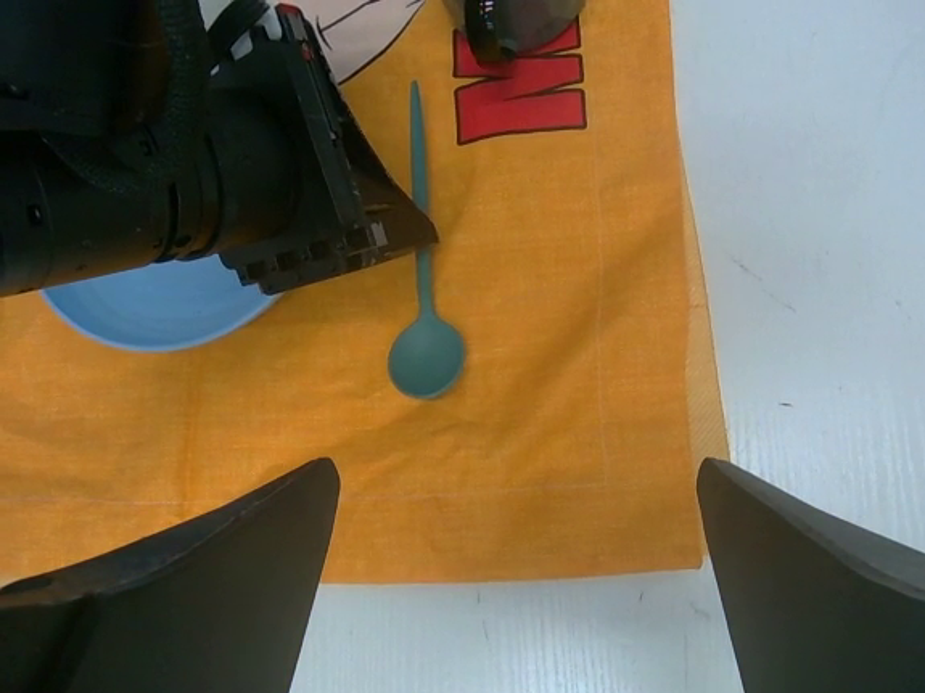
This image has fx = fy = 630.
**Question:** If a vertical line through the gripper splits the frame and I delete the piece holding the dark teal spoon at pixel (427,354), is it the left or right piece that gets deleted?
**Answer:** Left

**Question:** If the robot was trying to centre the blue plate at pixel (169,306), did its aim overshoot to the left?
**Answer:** No

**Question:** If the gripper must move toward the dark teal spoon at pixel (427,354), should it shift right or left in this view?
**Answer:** Left

